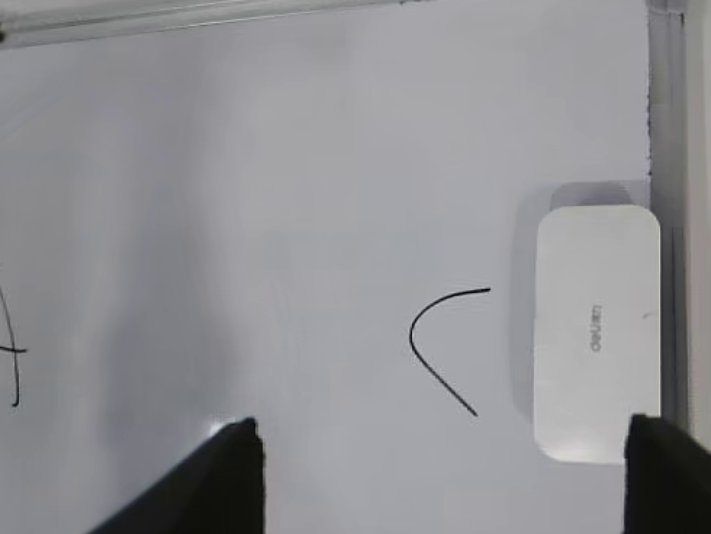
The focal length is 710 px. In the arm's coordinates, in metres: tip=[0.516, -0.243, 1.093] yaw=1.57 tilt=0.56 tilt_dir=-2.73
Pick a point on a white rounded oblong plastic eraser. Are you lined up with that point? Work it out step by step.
White rounded oblong plastic eraser: pixel (597, 302)
Where the gripper would land: (551, 406)
Gap right in the picture ≈ 0.024 m
Gap up in the picture ≈ 0.051 m
Picture right, in the arm's axes = (cos(yaw), sin(yaw)) = (cos(1.57), sin(1.57)) = (0.001, 1.000)
Picture up, in the arm's axes = (-sin(yaw), cos(yaw)) = (-1.000, 0.001)
Move = gap right × picture right + gap up × picture up = 0.024 × (0.001, 1.000) + 0.051 × (-1.000, 0.001) = (-0.051, 0.024) m
Goal = tip + move = (0.516, -0.243) + (-0.051, 0.024) = (0.465, -0.219) m
Length of the move = √((-0.051)² + 0.024²) = 0.056 m
Lined up (within 0.02 m)? 0.056 ≥ 0.02, so no
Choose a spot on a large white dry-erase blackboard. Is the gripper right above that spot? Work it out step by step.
Large white dry-erase blackboard: pixel (227, 211)
Where the gripper would land: (551, 406)
Gap right in the picture ≈ -0.202 m
Gap up in the picture ≈ 0.120 m
Picture right, in the arm's axes = (cos(yaw), sin(yaw)) = (cos(1.57), sin(1.57)) = (0.001, 1.000)
Picture up, in the arm's axes = (-sin(yaw), cos(yaw)) = (-1.000, 0.001)
Move = gap right × picture right + gap up × picture up = -0.202 × (0.001, 1.000) + 0.120 × (-1.000, 0.001) = (-0.120, -0.202) m
Goal = tip + move = (0.516, -0.243) + (-0.120, -0.202) = (0.396, -0.445) m
Length of the move = √((-0.120)² + (-0.202)²) = 0.235 m
Lined up (within 0.02 m)? 0.235 ≥ 0.02, so no
